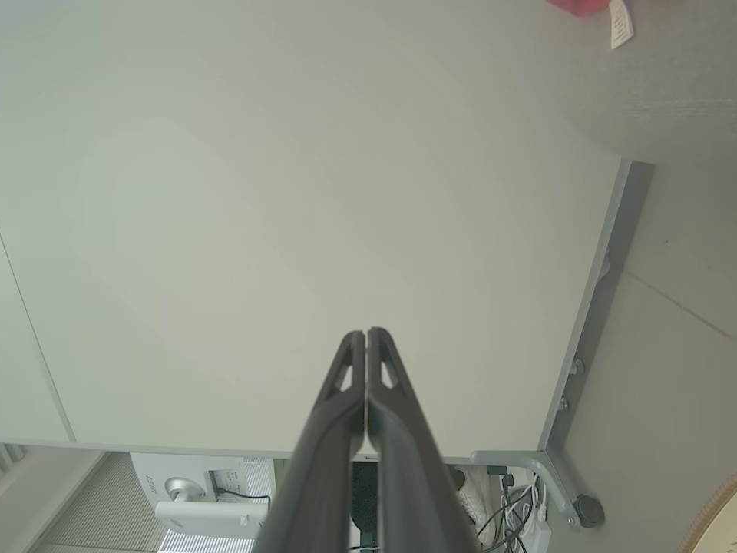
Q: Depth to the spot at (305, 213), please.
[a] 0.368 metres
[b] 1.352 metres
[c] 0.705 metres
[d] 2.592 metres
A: [c]
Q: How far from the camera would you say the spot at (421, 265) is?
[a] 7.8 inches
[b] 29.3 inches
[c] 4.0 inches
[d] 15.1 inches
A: [b]
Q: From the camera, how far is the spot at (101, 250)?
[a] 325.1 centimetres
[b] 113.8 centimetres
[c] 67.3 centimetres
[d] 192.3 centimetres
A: [c]
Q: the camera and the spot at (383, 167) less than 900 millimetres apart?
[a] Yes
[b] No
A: [a]
